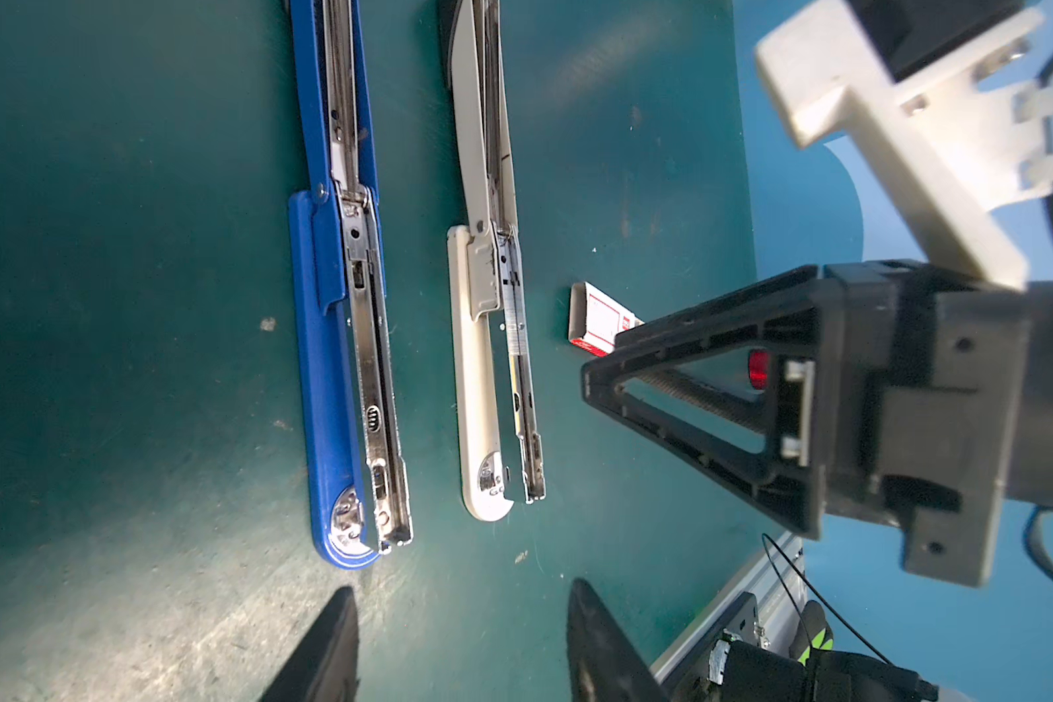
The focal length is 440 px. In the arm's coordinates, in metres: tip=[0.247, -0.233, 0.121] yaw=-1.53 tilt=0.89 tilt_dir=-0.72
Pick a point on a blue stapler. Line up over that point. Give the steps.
Blue stapler: pixel (359, 485)
Spot straight below the gripper: (277, 512)
Gap right in the image ≈ 0.022 m
Gap up in the image ≈ 0.010 m
Image right, in the arm's axes = (cos(yaw), sin(yaw)) = (cos(-1.53), sin(-1.53)) = (0.041, -0.999)
Image up, in the arm's axes = (-sin(yaw), cos(yaw)) = (0.999, 0.041)
Move = gap right × image right + gap up × image up = 0.022 × (0.041, -0.999) + 0.010 × (0.999, 0.041) = (0.011, -0.022) m
Goal = tip + move = (0.247, -0.233) + (0.011, -0.022) = (0.258, -0.255) m
Distance to move = √(0.011² + (-0.022)²) = 0.025 m
Lined up already (within 0.02 m)? 0.025 ≥ 0.02, so no
